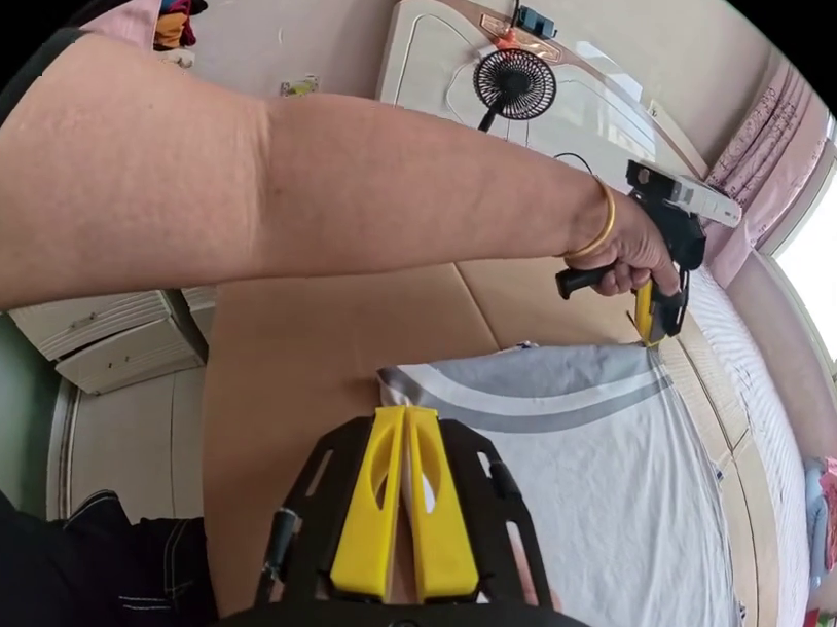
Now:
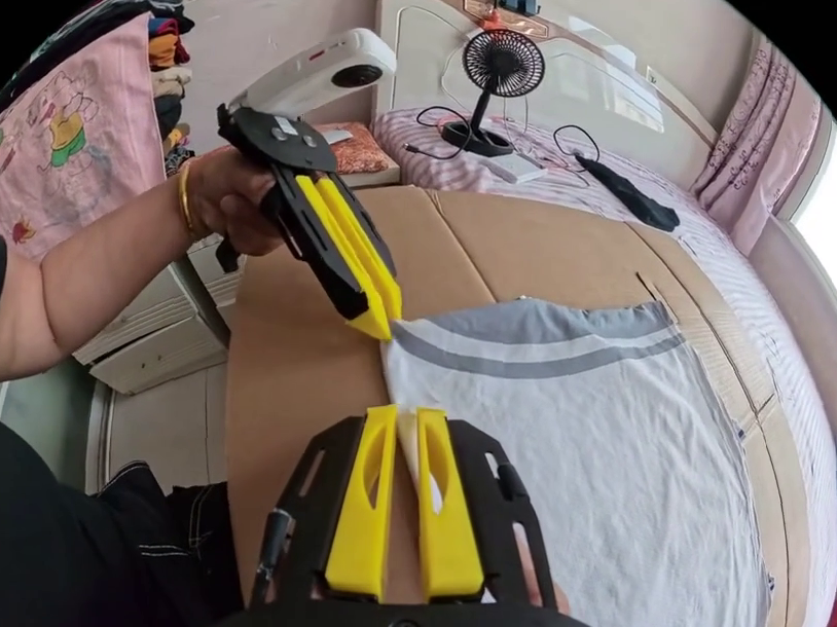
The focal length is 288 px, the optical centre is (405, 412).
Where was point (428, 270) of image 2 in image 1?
[428, 303]
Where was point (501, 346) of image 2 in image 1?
[504, 399]
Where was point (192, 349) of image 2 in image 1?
[162, 352]
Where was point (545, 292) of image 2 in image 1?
[544, 333]
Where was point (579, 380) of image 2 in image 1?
[578, 433]
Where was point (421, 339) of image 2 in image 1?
[422, 387]
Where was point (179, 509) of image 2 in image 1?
[149, 548]
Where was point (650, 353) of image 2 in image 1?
[641, 399]
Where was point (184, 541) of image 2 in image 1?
[160, 590]
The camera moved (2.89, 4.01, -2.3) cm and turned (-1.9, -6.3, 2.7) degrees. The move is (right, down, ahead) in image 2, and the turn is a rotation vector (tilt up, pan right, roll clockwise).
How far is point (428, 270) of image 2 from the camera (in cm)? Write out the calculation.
Match in image 1: (428, 303)
Lens distortion: too large to triangulate
Depth: about 35.6 cm
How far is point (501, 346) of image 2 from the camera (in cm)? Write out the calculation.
Match in image 1: (504, 399)
Lens distortion: small
Without the rotation = (504, 399) rotated by (1.9, 6.3, -2.7) degrees = (540, 383)
Disparity in x = 540 - 501 = 39 px
Pixels from centre = 540 - 405 = 135 px
Depth = (focal length * move right - pixels from centre * move ahead) / disparity = (288 * 2.89 - 135 * (-2.3)) / 39 = (832.32 - (-310.5)) / 39 = 1142.82 / 39 = 29.3 cm
